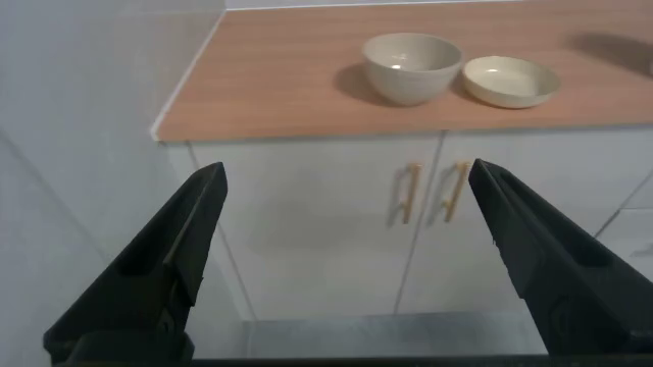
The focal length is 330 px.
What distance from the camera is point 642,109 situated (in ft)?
1.566

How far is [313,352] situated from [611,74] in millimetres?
946

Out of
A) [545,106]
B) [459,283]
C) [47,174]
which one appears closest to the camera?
[47,174]

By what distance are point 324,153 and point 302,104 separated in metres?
0.081

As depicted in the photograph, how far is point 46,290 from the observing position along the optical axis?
0.255 metres

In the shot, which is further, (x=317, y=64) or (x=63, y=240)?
(x=317, y=64)

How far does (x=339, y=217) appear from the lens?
58.8 centimetres

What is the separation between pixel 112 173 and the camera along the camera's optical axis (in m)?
0.326

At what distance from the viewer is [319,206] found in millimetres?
567

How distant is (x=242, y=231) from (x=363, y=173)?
25.3 cm

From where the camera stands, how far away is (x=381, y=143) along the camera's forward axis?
0.475m

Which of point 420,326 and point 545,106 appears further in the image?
point 420,326

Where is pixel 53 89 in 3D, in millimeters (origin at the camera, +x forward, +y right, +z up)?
(259, -214, 77)

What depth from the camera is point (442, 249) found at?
668mm

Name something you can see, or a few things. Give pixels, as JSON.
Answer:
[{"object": "bowl", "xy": [410, 67]}]

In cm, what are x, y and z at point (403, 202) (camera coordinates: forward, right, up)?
(56.5, 13.2, -2.5)

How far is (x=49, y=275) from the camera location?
258 mm

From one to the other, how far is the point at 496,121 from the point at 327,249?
37.3 centimetres
